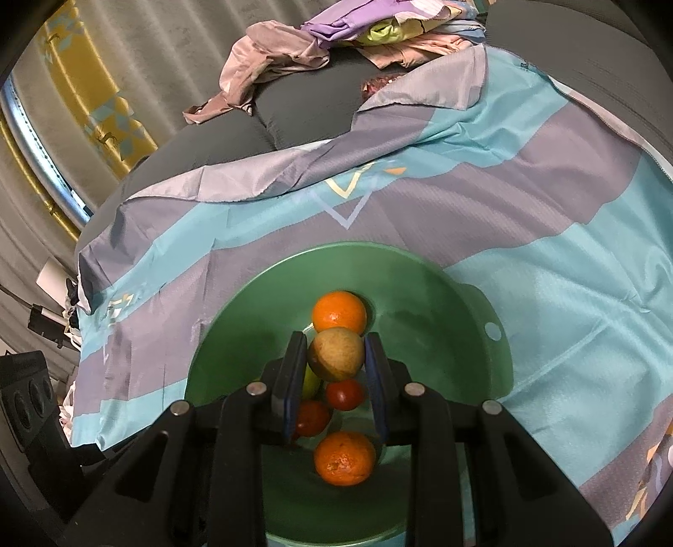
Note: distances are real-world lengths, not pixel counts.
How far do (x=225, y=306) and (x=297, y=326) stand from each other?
7.0cm

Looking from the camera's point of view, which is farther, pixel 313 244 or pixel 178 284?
pixel 178 284

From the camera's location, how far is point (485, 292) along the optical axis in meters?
0.21

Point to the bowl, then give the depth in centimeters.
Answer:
(442, 295), 15.0 centimeters

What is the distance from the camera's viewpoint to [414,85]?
350 millimetres

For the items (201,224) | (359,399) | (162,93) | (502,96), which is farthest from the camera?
(162,93)

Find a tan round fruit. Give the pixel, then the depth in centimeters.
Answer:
[335, 353], 10.8 centimeters

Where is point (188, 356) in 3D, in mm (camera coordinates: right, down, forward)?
(-191, 104, 281)

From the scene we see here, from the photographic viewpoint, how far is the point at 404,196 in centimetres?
31.4

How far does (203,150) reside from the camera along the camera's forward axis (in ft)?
1.52

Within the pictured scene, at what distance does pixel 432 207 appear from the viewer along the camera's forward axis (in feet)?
0.95

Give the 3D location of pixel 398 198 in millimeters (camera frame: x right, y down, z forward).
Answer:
(79, -99, 316)

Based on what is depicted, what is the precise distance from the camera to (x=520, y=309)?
183 millimetres

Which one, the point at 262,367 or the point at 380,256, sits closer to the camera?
the point at 380,256

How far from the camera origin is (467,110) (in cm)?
35.2

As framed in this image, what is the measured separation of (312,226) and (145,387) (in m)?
0.35

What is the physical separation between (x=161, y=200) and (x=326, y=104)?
1.384 feet

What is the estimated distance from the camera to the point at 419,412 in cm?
6.6
